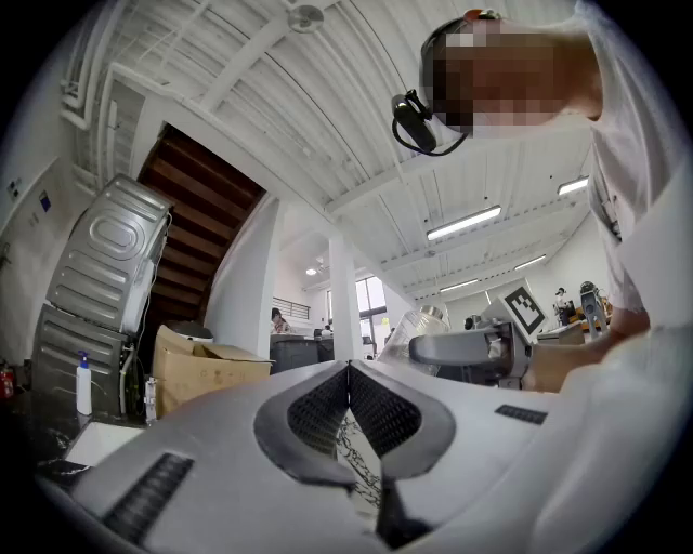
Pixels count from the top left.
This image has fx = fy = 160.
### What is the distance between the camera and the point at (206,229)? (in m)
Approximately 1.48 meters.

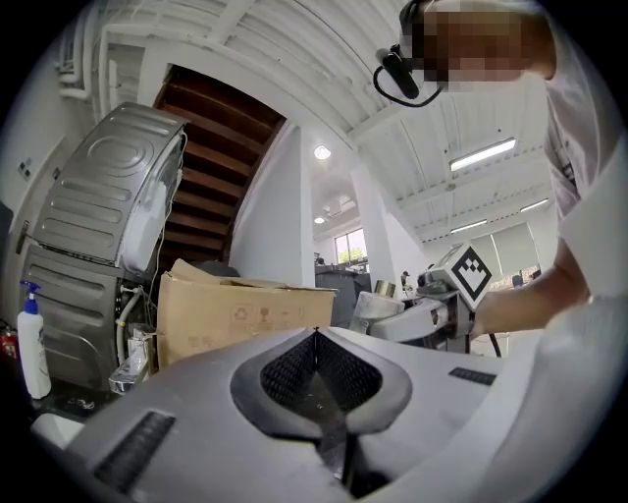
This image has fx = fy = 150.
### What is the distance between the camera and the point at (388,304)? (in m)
Approximately 0.17 meters.

